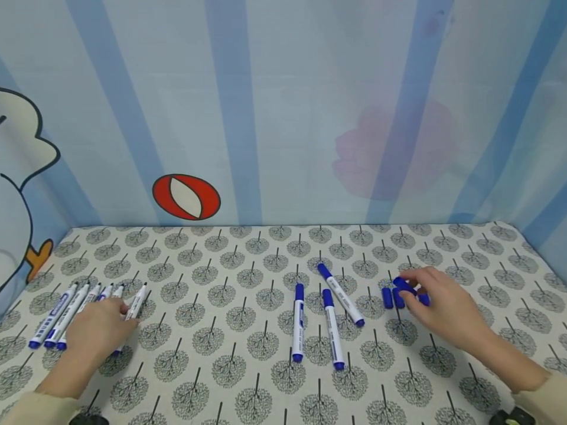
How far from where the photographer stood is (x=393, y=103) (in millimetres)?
497

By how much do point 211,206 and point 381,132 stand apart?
37.5 cm

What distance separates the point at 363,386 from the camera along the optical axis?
43.3 centimetres

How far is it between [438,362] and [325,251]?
275mm

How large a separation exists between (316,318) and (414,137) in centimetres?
38.9

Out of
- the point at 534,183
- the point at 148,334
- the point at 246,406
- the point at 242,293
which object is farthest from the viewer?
the point at 534,183

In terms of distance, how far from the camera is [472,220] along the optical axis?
695 mm

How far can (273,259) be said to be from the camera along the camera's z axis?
0.62 metres

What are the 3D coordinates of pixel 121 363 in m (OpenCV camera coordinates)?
(-0.242, 0.249, 0.454)

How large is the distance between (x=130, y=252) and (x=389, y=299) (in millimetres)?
514

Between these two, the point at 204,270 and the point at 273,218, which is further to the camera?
the point at 273,218

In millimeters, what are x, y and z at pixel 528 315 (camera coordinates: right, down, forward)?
(415, 193, 520)

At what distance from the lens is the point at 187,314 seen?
1.707 ft

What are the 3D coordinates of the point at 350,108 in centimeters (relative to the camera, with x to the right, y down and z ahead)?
(11.0, -19.0, 50.6)

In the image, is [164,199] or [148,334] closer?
[148,334]

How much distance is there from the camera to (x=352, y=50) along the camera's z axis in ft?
1.46

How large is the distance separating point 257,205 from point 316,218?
137 mm

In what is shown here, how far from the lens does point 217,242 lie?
65.0 centimetres

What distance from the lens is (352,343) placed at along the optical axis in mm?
483

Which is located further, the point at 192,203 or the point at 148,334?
the point at 192,203

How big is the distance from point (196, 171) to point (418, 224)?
19.73 inches

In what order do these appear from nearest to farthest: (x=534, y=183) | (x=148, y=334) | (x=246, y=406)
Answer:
(x=246, y=406), (x=148, y=334), (x=534, y=183)

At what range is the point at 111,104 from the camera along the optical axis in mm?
496
